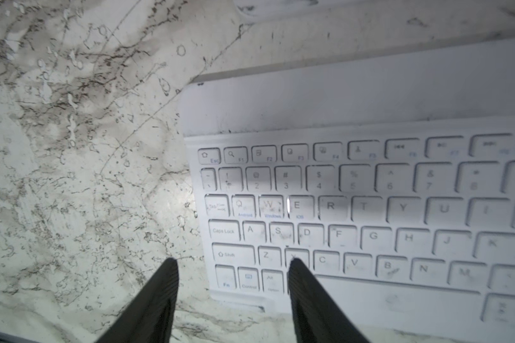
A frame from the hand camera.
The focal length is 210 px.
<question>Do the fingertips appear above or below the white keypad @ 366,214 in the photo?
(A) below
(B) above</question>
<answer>(A) below</answer>
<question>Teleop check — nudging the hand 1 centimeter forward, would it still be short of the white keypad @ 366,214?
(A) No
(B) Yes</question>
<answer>(B) Yes</answer>
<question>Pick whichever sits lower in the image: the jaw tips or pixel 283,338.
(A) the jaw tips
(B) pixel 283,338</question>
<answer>(B) pixel 283,338</answer>
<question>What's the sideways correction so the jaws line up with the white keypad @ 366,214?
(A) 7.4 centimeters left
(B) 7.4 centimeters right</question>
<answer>(B) 7.4 centimeters right</answer>
